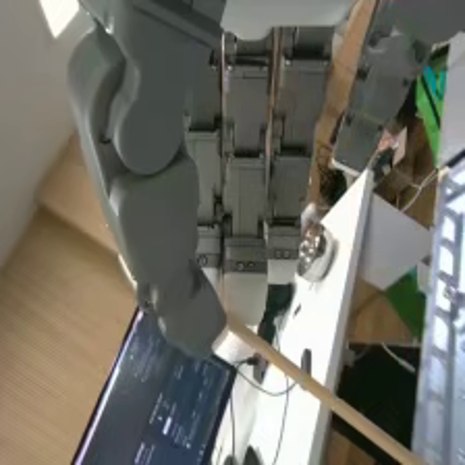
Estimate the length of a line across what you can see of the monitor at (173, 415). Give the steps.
Actual size ≈ 32.3 cm
Edge pixels: (105, 387), (216, 434)
Size in the image = sqrt((216 - 105)^2 + (434 - 387)^2) = 121 px
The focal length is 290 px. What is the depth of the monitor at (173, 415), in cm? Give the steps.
Distance = focal length * actual size / size in the image = 290 * 32.3 / 121 = 77.4 cm
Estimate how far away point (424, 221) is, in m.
1.604
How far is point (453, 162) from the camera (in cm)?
28.5
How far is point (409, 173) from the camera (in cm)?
183.4
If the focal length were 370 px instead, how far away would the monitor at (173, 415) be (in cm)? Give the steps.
Distance = focal length * actual size / size in the image = 370 * 32.3 / 121 = 98.8 cm
